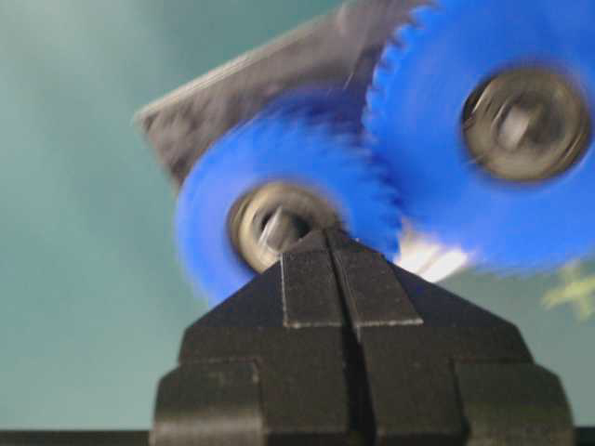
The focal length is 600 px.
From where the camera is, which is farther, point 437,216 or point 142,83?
point 142,83

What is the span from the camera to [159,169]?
23.5 centimetres

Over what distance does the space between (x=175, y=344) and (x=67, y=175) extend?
0.279ft

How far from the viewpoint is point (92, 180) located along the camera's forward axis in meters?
0.24

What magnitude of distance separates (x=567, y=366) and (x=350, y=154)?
6.30 inches

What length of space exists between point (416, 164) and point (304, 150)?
0.03 meters

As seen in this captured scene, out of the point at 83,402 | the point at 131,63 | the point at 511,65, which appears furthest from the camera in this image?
the point at 83,402

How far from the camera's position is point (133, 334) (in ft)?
0.87

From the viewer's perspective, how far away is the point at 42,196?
245mm

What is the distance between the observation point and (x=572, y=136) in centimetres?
14.9

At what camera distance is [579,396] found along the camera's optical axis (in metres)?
0.25

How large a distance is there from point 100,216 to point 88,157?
0.98 inches

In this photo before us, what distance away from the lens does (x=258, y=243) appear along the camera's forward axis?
0.17m

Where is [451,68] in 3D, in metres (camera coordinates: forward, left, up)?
(0.146, -0.038, 0.040)

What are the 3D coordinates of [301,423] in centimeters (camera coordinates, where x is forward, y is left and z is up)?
(7.4, -0.1, -2.3)

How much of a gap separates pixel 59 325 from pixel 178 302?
58 millimetres

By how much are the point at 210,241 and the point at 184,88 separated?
73 millimetres

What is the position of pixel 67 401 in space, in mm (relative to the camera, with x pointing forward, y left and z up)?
(284, 106, -80)

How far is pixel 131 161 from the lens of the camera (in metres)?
0.23

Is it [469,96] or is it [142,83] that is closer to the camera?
[469,96]

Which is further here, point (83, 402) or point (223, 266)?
point (83, 402)

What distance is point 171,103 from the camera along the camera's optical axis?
0.21m

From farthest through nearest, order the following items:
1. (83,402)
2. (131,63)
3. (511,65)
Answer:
(83,402)
(131,63)
(511,65)
